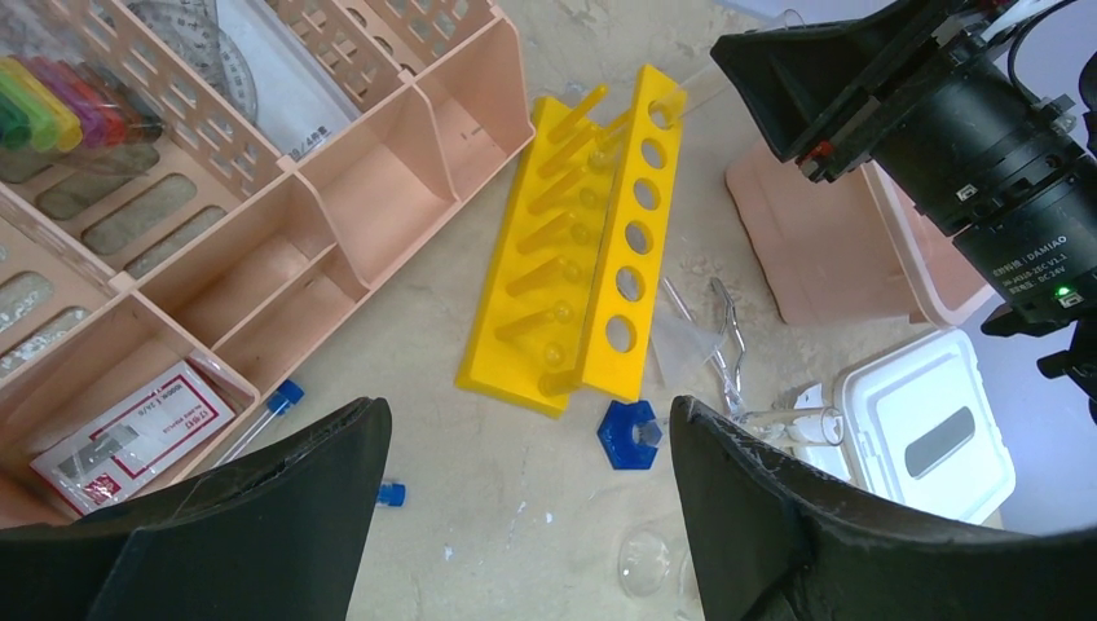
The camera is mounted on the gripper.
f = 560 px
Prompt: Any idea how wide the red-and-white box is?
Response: 3.6 cm.

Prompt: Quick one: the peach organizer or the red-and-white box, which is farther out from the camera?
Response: The peach organizer.

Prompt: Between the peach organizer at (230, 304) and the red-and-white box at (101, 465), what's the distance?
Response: 9.0 cm.

